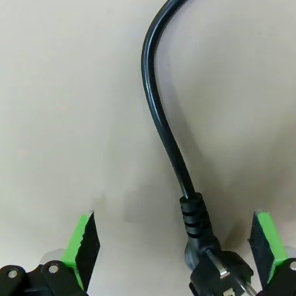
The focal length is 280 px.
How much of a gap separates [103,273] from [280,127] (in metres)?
0.143

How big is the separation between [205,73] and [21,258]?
17.7 centimetres

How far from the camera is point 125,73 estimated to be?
13.7 cm

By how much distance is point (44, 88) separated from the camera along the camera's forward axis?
0.475 feet

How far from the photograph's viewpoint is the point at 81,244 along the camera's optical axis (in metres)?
0.112

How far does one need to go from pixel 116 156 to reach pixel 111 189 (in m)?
0.020

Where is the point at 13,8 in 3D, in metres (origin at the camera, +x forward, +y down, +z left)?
(0.134, -0.077, 0.078)

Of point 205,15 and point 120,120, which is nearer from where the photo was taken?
point 205,15

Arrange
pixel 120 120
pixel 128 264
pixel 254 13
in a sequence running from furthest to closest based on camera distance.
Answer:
1. pixel 128 264
2. pixel 120 120
3. pixel 254 13

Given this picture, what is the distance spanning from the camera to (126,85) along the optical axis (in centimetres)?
13.9

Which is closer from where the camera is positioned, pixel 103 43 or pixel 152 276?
pixel 103 43

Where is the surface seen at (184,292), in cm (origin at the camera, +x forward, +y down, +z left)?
(17.4, 9.8, -2.3)

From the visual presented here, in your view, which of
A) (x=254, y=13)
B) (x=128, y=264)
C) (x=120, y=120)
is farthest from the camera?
(x=128, y=264)

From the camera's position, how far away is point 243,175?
144mm

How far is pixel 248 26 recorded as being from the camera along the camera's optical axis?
12.2 centimetres

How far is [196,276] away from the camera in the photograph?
5.63 inches

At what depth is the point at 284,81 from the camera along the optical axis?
0.127 m

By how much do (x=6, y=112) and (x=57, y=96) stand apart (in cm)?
3.6

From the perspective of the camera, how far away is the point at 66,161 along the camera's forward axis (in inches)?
6.11

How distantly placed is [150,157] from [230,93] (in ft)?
0.172

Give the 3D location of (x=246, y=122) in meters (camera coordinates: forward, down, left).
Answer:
(0.136, -0.013, -0.049)

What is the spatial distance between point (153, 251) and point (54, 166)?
0.258ft

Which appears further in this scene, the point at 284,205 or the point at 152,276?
the point at 152,276
